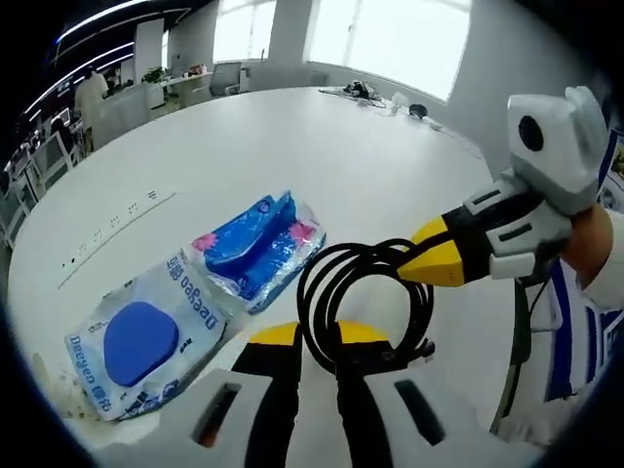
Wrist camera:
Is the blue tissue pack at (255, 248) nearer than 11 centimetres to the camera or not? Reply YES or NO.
NO
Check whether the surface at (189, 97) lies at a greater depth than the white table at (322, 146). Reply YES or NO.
YES
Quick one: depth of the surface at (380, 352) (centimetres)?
6.9 centimetres
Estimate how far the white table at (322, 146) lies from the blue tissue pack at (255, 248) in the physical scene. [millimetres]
321 millimetres
